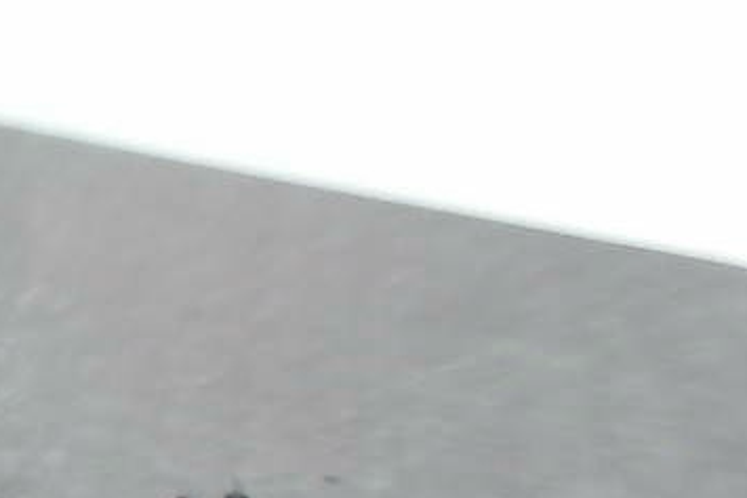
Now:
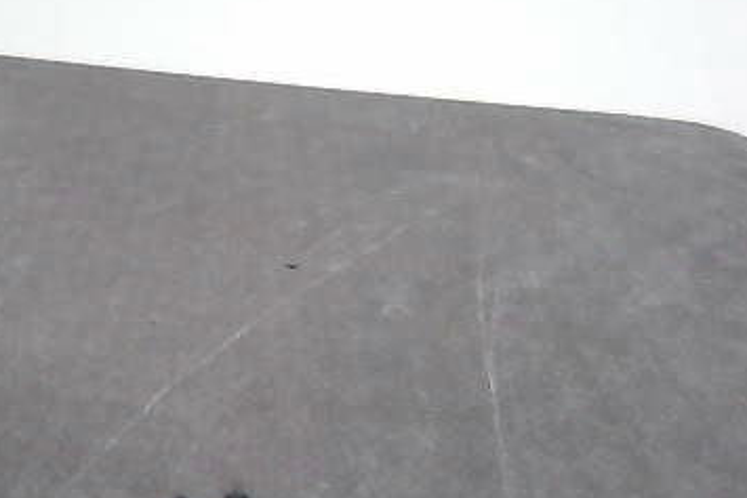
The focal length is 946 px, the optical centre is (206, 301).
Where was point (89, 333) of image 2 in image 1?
out of view
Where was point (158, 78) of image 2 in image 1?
[224, 171]
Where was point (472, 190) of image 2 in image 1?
[532, 370]
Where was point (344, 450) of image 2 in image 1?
out of view
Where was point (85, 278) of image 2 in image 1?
[115, 487]
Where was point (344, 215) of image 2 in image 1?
[393, 402]
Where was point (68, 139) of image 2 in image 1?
[120, 266]
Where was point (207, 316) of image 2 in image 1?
out of view
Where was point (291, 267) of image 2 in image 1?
[329, 482]
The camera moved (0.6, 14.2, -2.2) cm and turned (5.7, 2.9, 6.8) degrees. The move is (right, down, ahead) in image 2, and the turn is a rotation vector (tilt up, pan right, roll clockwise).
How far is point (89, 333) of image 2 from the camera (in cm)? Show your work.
Match in image 1: out of view, so can't triangulate
Depth ≈ 39.7 cm
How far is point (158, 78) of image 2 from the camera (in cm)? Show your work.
Match in image 1: (224, 171)
Lens distortion: small
Without the rotation = (224, 171) rotated by (-5.7, -2.9, -6.8) degrees = (166, 267)
Disparity in y = 267 − 78 = 189 px
Pixels from centre = 267 − 301 = -34 px
Depth = (focal length × move down − pixels from centre × move ahead) ÷ disparity = (946 × 14.2 − (-34) × (-2.2)) ÷ 189 = (13433.2 − 74.8) ÷ 189 = 13358.4 ÷ 189 = 70.7 cm
